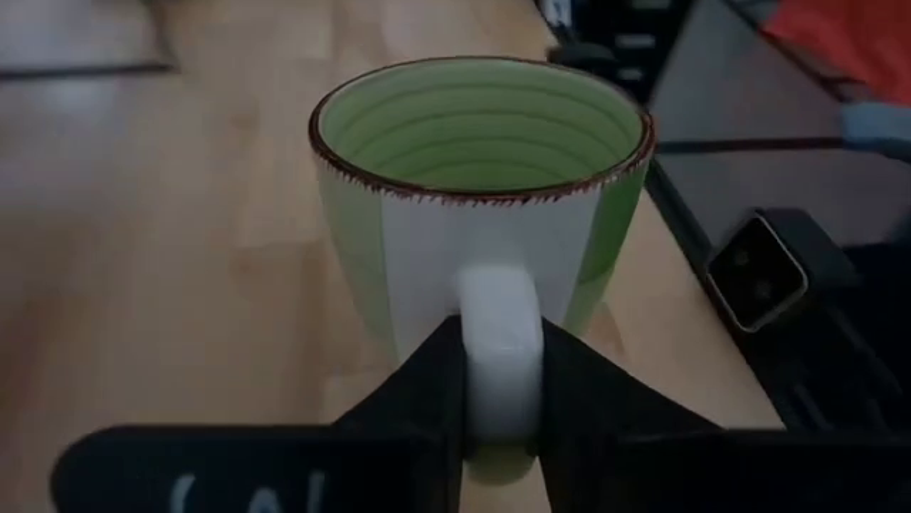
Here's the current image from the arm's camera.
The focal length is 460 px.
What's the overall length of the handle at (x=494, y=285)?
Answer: roughly 36 mm
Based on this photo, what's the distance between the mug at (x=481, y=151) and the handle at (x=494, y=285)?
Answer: roughly 77 mm
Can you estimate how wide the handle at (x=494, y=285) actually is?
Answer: roughly 14 mm
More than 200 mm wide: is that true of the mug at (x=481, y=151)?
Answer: no
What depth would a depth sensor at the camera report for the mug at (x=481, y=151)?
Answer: roughly 159 mm
